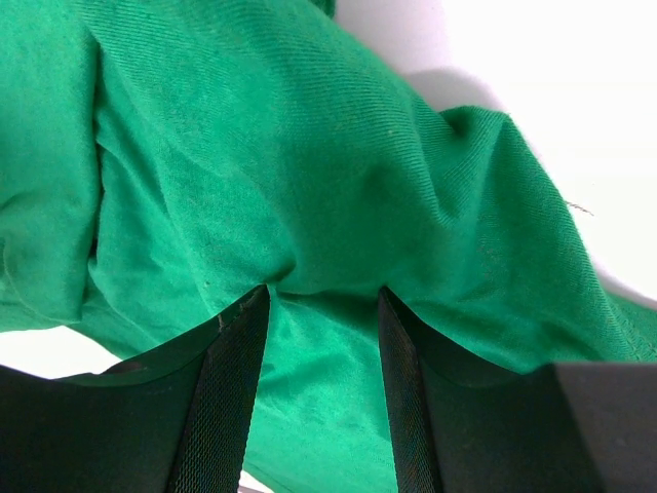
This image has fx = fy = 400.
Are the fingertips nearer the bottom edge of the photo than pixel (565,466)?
no
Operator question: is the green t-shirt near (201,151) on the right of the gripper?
no
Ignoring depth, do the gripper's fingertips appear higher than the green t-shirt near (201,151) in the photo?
no
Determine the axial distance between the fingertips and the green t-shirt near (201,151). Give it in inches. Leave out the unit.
0.7
